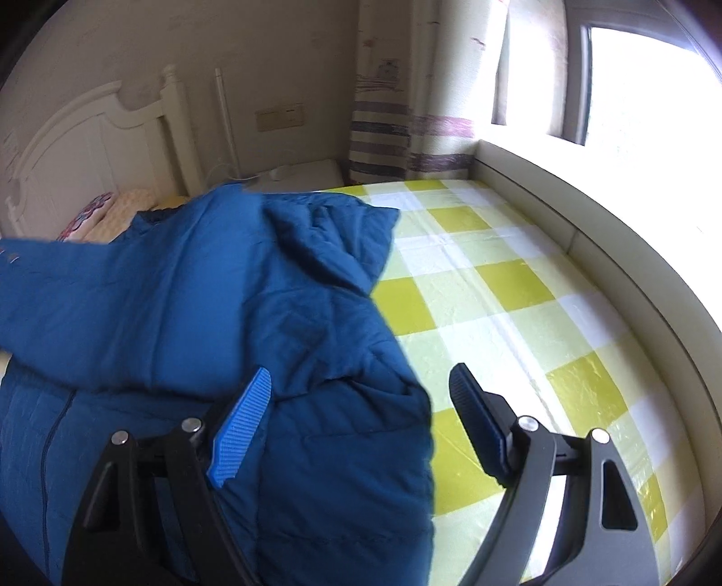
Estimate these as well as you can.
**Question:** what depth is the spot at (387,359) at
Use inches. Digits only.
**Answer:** 5.1

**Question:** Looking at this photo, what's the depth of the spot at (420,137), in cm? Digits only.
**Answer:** 34.9

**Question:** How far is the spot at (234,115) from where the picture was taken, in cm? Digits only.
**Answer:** 78.2

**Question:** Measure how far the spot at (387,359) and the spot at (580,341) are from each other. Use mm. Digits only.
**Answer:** 148

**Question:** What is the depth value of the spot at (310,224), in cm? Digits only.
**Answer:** 22.0

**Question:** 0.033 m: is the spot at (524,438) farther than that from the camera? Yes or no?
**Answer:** Yes.

